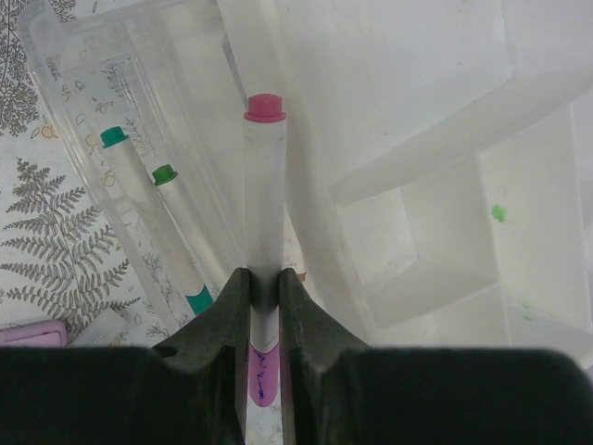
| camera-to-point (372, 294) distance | 8.0 inches. |
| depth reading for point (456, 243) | 7.6 inches. |
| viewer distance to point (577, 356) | 8.3 inches. |
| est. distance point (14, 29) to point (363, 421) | 13.7 inches. |
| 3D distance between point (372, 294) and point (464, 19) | 5.8 inches. |
